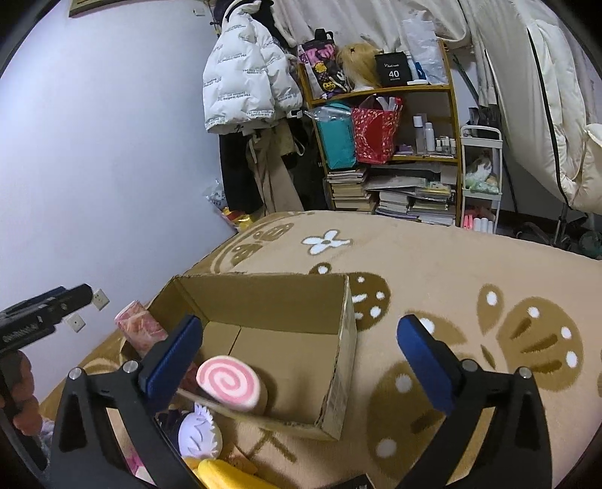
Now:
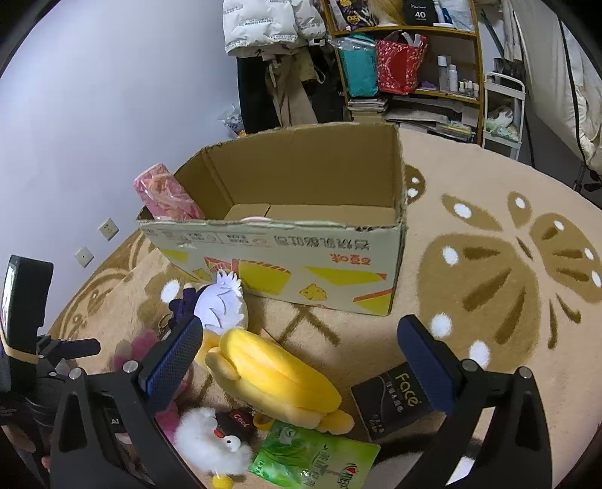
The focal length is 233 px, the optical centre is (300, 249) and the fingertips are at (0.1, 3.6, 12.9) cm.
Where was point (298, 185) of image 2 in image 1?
[263, 316]
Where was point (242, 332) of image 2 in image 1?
[212, 467]
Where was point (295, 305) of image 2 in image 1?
[261, 429]
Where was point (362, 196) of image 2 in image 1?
[322, 328]
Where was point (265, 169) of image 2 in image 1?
[232, 301]
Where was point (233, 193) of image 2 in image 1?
[207, 313]
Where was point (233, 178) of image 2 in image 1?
[205, 303]
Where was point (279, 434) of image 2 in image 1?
out of view
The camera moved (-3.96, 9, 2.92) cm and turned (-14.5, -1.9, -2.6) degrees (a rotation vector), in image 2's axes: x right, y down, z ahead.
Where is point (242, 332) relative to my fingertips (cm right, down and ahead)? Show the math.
Match in image 1: (212, 467)
Lens distortion: too large to triangulate
Depth by eye ≈ 12.7 cm
Right of the camera ≈ -3.4 cm
Down from the camera ≈ 4.9 cm
Offset = (right, down, depth) - fingertips = (-3.4, 4.9, 12.7) - (0.1, 3.6, 12.9) = (-3.5, 1.3, -0.2) cm
Would the fingertips close on that exact spot? maybe
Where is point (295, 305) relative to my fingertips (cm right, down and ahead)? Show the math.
Match in image 1: (261, 429)
Lens distortion: too large to triangulate
Depth by eye ≈ 21.8 cm
Right of the camera = (x - centre x) * depth / focal length = (295 - 300) * 21.8 / 233 = -0.5 cm
Down from the camera = (y - centre y) * depth / focal length = (305 - 249) * 21.8 / 233 = 5.2 cm
Offset = (right, down, depth) - fingertips = (-0.5, 5.2, 21.8) - (0.1, 3.6, 12.9) = (-0.6, 1.6, 8.9) cm
Would the fingertips close on that exact spot? no
